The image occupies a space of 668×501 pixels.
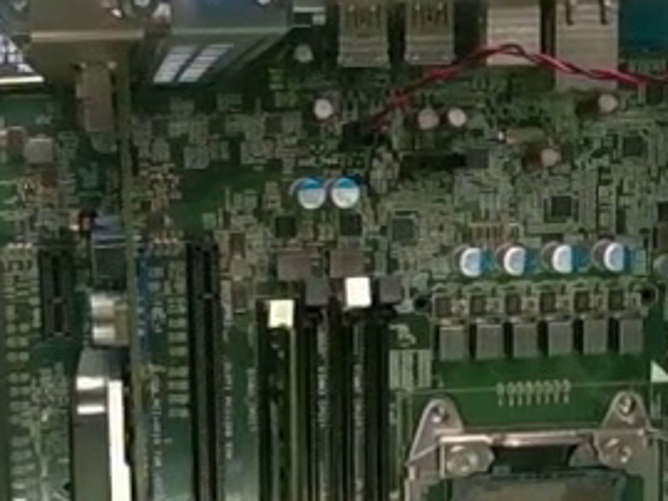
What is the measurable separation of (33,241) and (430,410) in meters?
0.124

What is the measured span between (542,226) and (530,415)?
0.055 metres

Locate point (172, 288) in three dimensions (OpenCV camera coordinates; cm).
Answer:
(-4.5, 1.1, 27.2)

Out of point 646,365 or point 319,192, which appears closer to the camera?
point 319,192

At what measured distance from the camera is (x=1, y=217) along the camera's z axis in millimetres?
261

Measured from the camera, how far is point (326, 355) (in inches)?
11.09

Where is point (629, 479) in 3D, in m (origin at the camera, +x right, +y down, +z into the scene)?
(0.085, 0.068, 0.306)

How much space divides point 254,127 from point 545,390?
114mm

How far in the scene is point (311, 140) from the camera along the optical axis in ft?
0.914

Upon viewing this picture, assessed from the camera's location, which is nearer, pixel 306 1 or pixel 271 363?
pixel 306 1

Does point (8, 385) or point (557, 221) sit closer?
point (8, 385)

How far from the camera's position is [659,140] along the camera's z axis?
0.989ft

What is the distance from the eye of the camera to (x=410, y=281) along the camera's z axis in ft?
0.943

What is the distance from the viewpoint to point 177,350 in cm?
27.4

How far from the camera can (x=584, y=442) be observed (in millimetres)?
302

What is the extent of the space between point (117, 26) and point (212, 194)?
11.5cm

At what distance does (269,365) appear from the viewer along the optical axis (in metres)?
0.278
